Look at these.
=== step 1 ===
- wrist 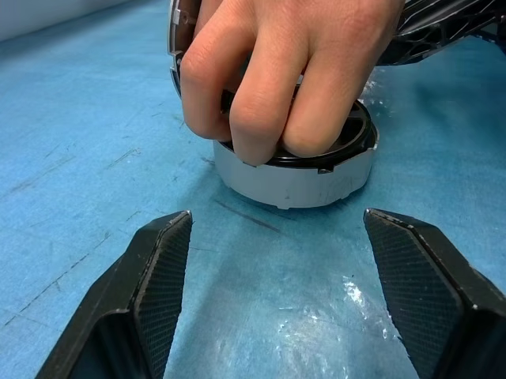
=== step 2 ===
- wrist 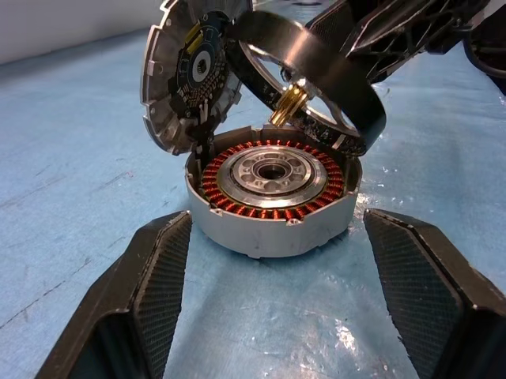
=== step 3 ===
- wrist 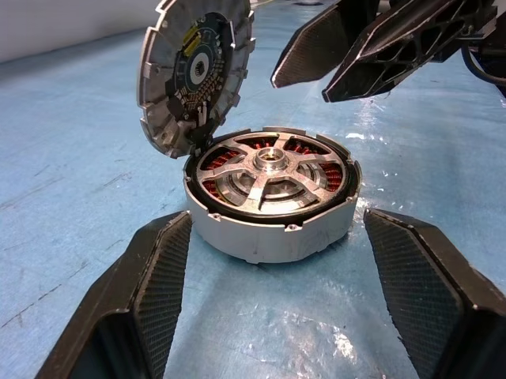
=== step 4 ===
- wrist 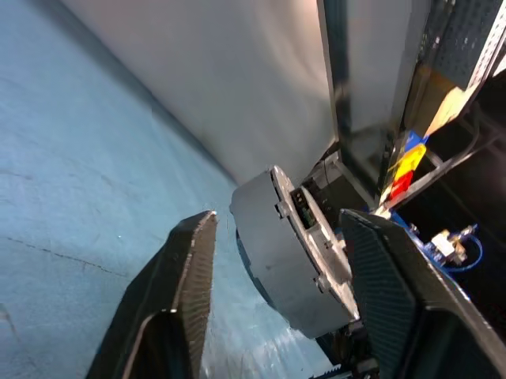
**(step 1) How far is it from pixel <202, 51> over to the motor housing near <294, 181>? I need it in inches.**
3

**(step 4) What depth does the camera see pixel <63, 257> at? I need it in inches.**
6

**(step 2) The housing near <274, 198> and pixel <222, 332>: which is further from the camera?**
housing near <274, 198>

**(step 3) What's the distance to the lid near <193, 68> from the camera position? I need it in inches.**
6

